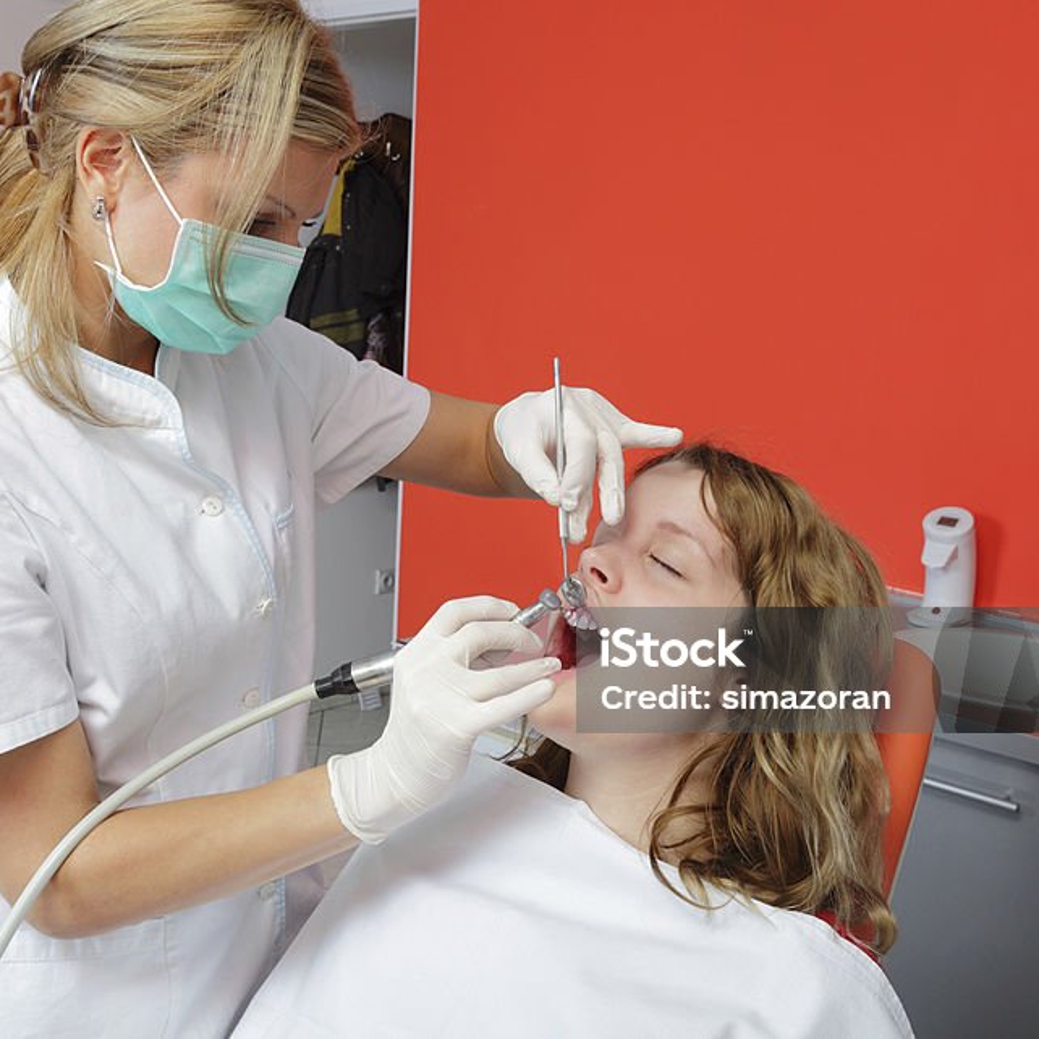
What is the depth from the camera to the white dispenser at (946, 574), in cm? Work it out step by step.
Opposite edges: (955, 506), (937, 626)
Actual span across the view ≈ 22.0 cm
Span in the image = √((955 - 937)² + (626 - 506)²) = 121 px
Focal length ≈ 1250 px
Depth = focal length · actual span / span in the image = 1250 · 22.0 / 121 = 227.3 cm
